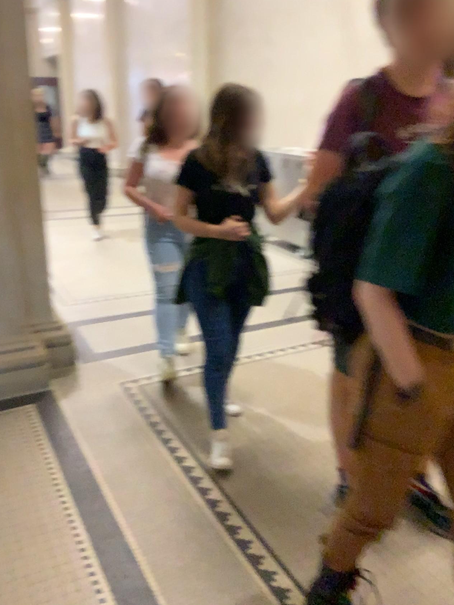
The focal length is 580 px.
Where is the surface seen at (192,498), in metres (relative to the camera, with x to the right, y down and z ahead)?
(-0.13, 0.75, 2.24)

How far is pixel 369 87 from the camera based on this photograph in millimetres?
1691

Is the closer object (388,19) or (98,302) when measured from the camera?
(388,19)

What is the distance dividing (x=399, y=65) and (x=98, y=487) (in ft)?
6.06

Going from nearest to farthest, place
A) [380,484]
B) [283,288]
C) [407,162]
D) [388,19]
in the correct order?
[407,162]
[380,484]
[388,19]
[283,288]

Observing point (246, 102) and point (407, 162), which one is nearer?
point (407, 162)

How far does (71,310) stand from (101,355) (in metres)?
0.80

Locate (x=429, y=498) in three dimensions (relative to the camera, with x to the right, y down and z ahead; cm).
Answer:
(72, 70, 208)

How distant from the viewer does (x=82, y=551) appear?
197 centimetres

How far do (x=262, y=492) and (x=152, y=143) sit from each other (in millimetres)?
1833

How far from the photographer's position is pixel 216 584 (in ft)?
6.06

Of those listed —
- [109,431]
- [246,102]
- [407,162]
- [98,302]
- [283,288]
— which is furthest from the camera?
[283,288]

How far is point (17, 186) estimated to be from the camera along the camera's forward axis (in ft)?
9.56

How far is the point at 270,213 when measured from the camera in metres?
2.40

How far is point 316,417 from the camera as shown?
283cm

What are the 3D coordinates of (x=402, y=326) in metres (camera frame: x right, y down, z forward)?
(0.36, 0.05, 1.19)

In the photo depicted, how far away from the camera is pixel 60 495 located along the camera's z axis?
7.40 feet

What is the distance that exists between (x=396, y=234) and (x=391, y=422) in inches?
16.6

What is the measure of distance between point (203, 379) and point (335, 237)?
4.36 feet

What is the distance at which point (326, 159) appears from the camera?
1.69 m

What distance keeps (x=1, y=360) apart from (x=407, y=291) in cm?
236

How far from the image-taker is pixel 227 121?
2183mm
